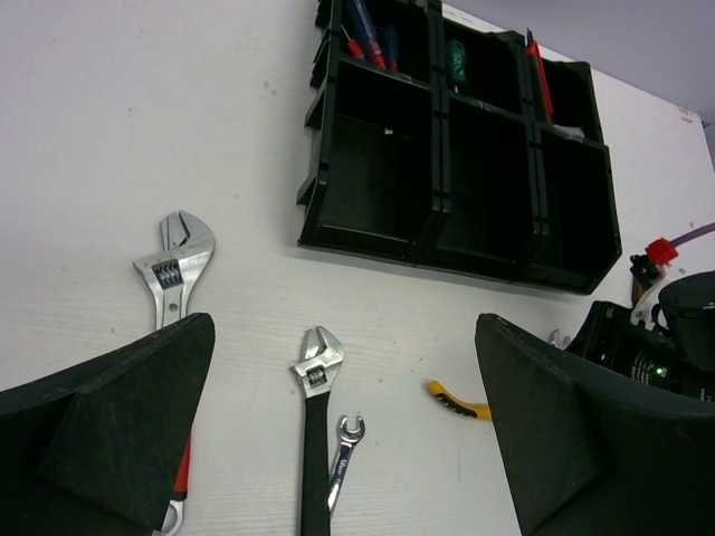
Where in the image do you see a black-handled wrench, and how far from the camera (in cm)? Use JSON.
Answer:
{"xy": [313, 423], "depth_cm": 37.3}

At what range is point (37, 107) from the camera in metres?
0.36

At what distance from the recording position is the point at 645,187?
2.237 feet

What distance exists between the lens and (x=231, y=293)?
38.5cm

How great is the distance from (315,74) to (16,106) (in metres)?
0.27

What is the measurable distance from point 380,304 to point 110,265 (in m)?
0.24

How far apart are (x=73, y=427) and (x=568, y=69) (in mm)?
672

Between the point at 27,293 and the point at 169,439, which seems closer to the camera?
the point at 169,439

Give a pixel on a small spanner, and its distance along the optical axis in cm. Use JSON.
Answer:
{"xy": [343, 452], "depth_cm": 38.1}

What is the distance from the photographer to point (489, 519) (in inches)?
16.51

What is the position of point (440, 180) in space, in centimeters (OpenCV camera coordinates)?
(7.6, -8.9, 41.2)

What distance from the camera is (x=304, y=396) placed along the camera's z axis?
0.38 meters

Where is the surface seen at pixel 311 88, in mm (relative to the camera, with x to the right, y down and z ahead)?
(-55, -206, 483)

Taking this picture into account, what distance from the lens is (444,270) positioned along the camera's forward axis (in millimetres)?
469

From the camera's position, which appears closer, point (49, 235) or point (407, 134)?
point (49, 235)

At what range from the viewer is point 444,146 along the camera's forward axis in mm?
422

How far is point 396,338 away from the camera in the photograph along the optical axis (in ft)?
1.43

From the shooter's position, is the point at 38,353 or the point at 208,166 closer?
the point at 38,353

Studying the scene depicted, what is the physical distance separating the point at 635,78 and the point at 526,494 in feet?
2.83
